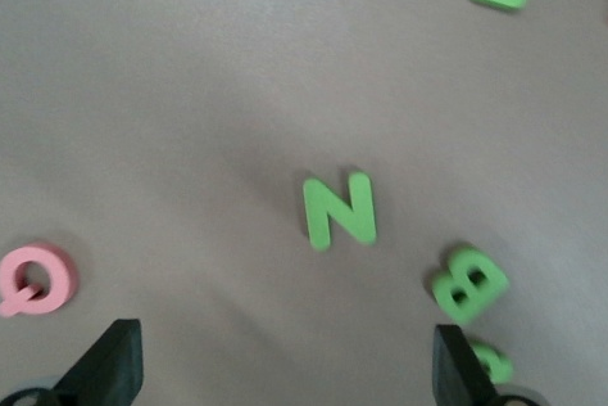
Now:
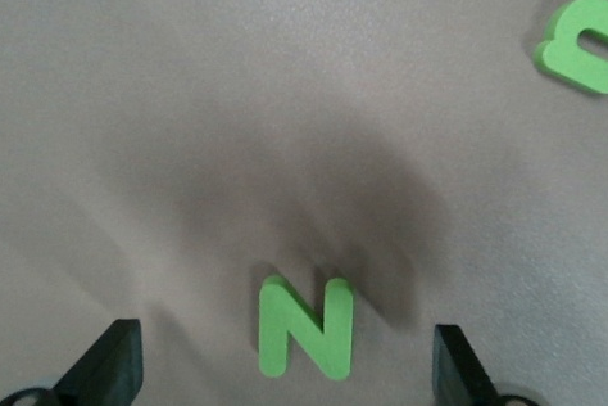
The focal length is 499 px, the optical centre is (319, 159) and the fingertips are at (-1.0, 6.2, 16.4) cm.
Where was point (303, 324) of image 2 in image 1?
[337, 206]
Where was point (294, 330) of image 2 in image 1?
[331, 211]
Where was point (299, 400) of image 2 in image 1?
[345, 263]
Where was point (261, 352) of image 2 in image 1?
[310, 232]
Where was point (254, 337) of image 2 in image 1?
[303, 225]
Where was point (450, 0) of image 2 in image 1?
out of view
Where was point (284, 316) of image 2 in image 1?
[322, 202]
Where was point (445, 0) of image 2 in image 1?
out of view
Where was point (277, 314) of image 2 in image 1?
[318, 201]
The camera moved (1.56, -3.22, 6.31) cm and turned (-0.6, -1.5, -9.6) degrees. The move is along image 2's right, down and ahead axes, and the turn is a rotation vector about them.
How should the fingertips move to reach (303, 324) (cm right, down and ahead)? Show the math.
Match in image 1: (337, 206)
Lens distortion: small
Without the rotation = (337, 206) rotated by (0.6, 1.5, 9.6) degrees = (342, 204)
Parallax in y = 204 - 324 = -120 px
Pixels from centre = 204 - 159 = 45 px
Depth = (focal length * move down - pixels from centre * move ahead) / parallax = (499 * (-3.22) - 45 * 6.31) / (-120) = (-1606.78 - 283.95) / (-120) = -1890.73 / (-120) = 15.8 cm
Right of the camera = (x - centre x) * depth / focal length = (303 - 319) * 15.8 / 499 = -0.5 cm
Down from the camera = (y - centre y) * depth / focal length = (324 - 159) * 15.8 / 499 = 5.2 cm
Offset = (right, down, depth) - fingertips = (-0.5, 5.2, 15.8) - (-1.0, 6.2, 16.4) = (0.5, -1.0, -0.6) cm
Between the fingers? maybe
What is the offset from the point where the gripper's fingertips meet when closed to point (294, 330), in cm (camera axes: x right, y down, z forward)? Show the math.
Match in image 1: (331, 211)
Lens distortion: small
Without the rotation = (331, 211) rotated by (0.6, 1.5, 9.6) degrees = (336, 208)
Parallax in y = 208 - 330 = -122 px
Pixels from centre = 208 - 159 = 49 px
Depth = (focal length * move down - pixels from centre * move ahead) / parallax = (499 * (-3.22) - 49 * 6.31) / (-122) = (-1606.78 - 309.19) / (-122) = -1915.97 / (-122) = 15.7 cm
Right of the camera = (x - centre x) * depth / focal length = (294 - 319) * 15.7 / 499 = -0.8 cm
Down from the camera = (y - centre y) * depth / focal length = (330 - 159) * 15.7 / 499 = 5.4 cm
Offset = (right, down, depth) - fingertips = (-0.8, 5.4, 15.7) - (-1.0, 6.2, 16.4) = (0.2, -0.8, -0.7) cm
Between the fingers? yes
